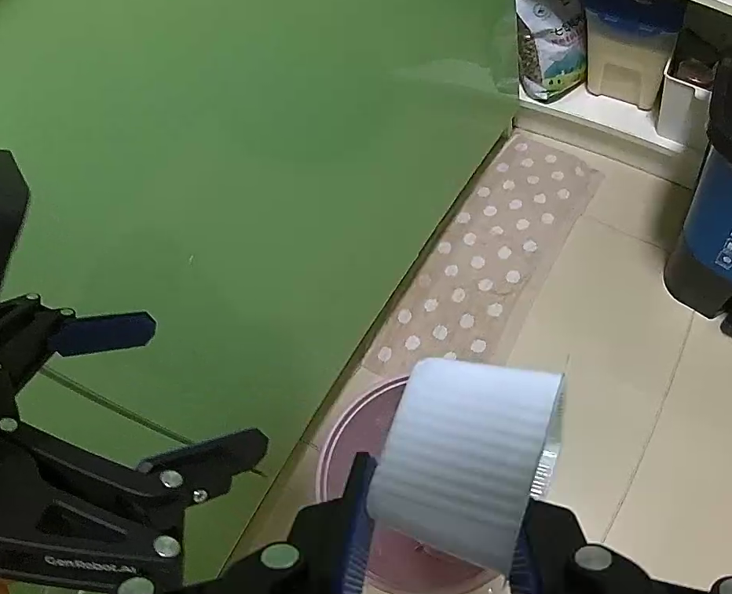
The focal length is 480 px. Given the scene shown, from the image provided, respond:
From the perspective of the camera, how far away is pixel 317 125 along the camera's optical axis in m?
0.469

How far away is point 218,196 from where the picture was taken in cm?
40.2

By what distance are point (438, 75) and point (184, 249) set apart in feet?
1.405

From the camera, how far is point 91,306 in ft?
1.072

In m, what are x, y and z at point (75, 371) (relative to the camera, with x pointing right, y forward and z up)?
(-0.232, 0.330, -0.051)

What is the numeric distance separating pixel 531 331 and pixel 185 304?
542 millimetres

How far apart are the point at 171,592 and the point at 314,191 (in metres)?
0.469

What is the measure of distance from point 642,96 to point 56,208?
0.958 m

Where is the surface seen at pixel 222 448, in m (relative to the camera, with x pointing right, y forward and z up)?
(-0.051, 0.157, -0.051)

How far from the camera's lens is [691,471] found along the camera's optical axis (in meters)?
0.561

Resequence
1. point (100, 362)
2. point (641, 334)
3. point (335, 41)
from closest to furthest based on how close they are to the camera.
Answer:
point (100, 362) → point (335, 41) → point (641, 334)

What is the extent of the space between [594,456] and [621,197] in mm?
509

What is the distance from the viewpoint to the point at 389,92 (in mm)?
547

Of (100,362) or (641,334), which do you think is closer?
(100,362)

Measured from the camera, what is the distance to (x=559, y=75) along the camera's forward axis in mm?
829

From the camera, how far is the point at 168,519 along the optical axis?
0.124 meters

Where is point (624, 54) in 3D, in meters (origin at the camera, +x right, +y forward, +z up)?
(0.455, 0.724, 0.469)

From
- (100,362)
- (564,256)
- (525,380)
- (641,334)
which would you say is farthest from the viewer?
(564,256)

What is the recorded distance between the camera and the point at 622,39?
698mm

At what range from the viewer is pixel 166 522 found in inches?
4.84

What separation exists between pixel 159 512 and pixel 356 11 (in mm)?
473

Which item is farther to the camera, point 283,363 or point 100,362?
point 283,363

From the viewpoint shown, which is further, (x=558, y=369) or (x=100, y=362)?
(x=558, y=369)
